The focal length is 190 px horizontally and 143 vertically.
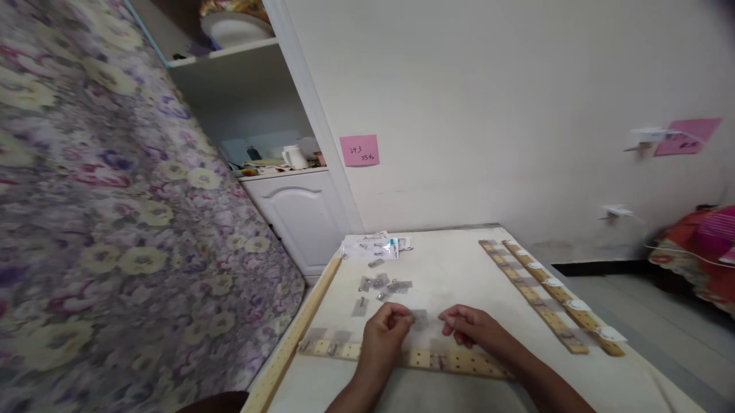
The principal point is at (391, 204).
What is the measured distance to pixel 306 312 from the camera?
0.470m

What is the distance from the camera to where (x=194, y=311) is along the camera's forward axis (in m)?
0.614

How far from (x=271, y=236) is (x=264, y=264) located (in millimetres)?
174

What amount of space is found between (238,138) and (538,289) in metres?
1.557

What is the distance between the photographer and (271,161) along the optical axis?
823mm

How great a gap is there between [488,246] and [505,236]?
4.43 inches

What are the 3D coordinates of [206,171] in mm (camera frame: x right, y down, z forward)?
(-692, -162, 698)

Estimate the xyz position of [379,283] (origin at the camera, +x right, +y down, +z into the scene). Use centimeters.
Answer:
(-3.7, 30.6, 54.6)

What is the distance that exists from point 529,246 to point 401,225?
0.626 metres

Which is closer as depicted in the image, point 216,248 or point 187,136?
point 187,136

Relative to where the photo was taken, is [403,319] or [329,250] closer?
[403,319]

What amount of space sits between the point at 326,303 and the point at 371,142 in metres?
0.687

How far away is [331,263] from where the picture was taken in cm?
66.2

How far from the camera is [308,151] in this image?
0.913 metres

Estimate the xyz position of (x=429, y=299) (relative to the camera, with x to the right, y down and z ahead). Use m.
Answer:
(0.097, 0.327, 0.483)

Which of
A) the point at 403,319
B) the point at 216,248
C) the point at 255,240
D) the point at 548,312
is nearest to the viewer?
the point at 403,319

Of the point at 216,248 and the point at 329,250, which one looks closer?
the point at 216,248

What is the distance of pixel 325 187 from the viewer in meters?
0.797

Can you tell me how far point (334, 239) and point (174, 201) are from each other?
0.596 metres

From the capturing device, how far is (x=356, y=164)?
28.76 inches

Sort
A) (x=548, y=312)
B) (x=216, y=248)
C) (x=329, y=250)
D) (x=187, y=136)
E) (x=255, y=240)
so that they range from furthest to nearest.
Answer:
1. (x=329, y=250)
2. (x=255, y=240)
3. (x=216, y=248)
4. (x=187, y=136)
5. (x=548, y=312)

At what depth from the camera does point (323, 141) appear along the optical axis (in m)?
0.686

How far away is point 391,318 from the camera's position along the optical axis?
1.102 ft
